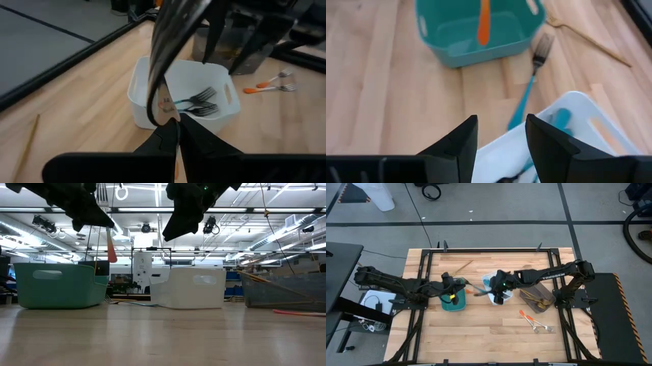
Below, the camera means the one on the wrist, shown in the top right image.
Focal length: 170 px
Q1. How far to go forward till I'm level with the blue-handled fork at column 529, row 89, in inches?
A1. Approx. 7.1 inches.

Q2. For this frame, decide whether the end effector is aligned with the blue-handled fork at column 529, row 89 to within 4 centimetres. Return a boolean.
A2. False

